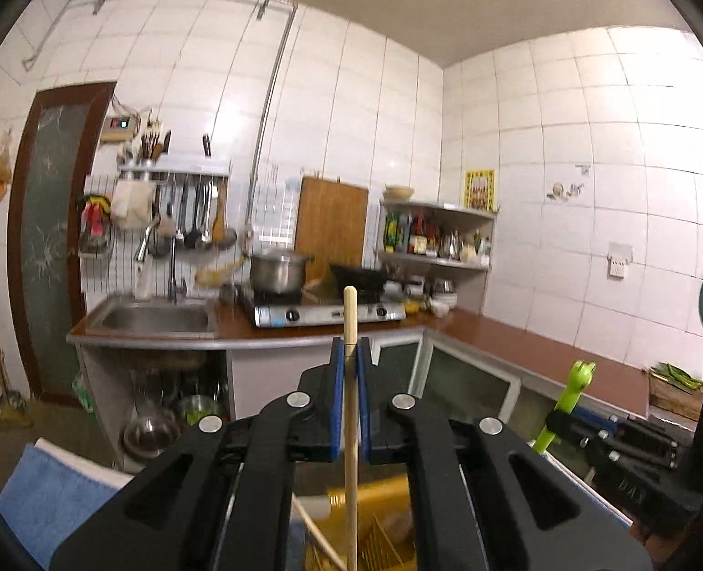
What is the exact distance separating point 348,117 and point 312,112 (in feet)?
0.797

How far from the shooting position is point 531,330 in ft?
4.465

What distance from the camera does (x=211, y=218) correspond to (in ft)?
3.986

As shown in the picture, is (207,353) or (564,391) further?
(207,353)

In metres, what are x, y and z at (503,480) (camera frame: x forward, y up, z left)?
(0.045, -0.044, -0.034)

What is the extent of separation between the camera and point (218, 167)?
1164mm

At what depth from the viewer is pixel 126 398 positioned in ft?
3.290

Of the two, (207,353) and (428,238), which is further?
(428,238)

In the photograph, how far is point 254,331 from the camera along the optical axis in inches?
38.41

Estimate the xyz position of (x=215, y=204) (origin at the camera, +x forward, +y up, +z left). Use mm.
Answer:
(1223, 394, 668)

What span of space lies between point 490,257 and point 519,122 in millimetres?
922

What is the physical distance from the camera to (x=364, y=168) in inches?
64.88

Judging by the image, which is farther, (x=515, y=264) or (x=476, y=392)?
(x=515, y=264)

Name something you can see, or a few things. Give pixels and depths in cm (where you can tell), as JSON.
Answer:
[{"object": "wooden chopstick", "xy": [350, 424], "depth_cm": 10.9}, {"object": "yellow perforated utensil basket", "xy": [387, 534]}]

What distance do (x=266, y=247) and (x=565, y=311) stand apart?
1.651 m

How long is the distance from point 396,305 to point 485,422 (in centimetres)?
126.2

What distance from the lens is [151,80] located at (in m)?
0.889

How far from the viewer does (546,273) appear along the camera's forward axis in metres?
1.287
